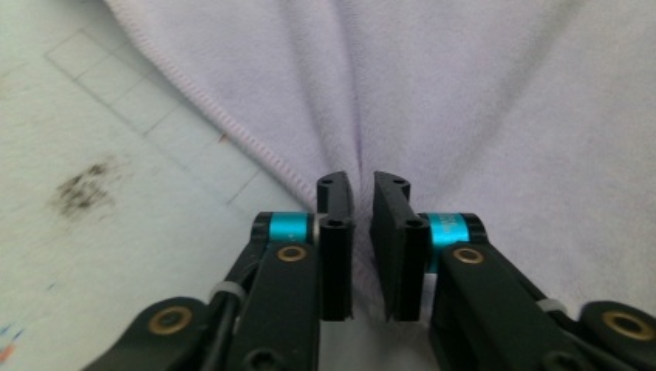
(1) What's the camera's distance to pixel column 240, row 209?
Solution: The depth is 4.7 inches.
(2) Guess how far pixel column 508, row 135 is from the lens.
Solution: It's roughly 4.7 inches from the lens.
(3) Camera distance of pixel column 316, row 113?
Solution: 5.4 inches from the camera.
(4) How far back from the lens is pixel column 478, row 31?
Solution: Roughly 6.0 inches.
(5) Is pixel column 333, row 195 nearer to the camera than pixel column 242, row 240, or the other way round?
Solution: Pixel column 333, row 195 is nearer the lens.
